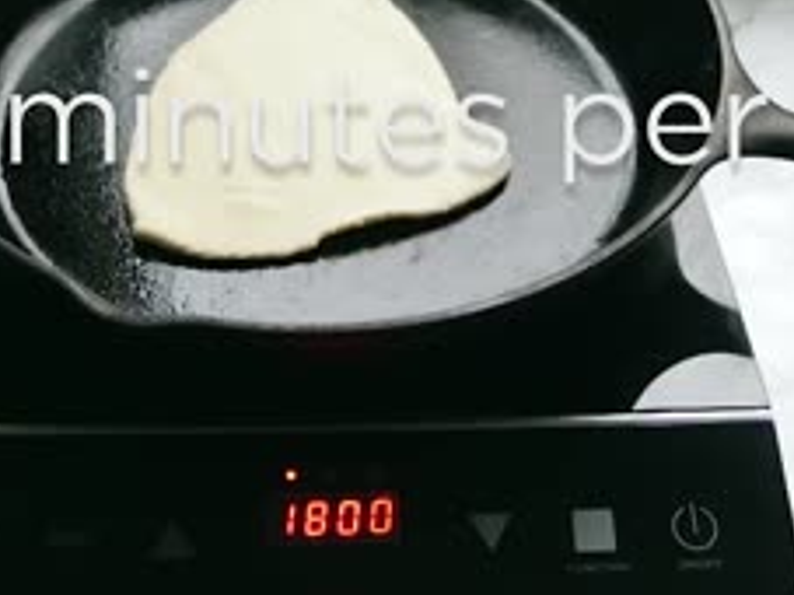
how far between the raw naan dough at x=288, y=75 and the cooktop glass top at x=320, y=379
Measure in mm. 167
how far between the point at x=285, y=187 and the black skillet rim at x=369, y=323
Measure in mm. 146
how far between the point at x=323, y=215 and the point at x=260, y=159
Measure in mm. 39
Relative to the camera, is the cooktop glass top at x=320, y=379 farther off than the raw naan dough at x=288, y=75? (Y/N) N
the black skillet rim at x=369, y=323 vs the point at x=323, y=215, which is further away point at x=323, y=215
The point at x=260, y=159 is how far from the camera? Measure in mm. 902
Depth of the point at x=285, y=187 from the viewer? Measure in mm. 889
